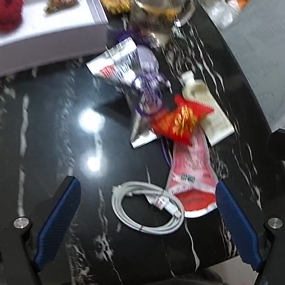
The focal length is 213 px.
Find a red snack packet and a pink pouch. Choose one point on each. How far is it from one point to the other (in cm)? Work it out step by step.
Red snack packet: pixel (180, 124), depth ≈ 24.0 cm
Pink pouch: pixel (190, 176), depth ≈ 23.4 cm
Difference across the image ≈ 6.0 cm
Depth difference = 24.0 − 23.4 = 0.6 cm
Total distance = √(difference across the image² + depth difference²) = √(6.0² + 0.6²) = 6.0 cm
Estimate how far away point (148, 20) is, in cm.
29.8
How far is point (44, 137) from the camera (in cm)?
24.1
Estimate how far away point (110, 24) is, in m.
0.370
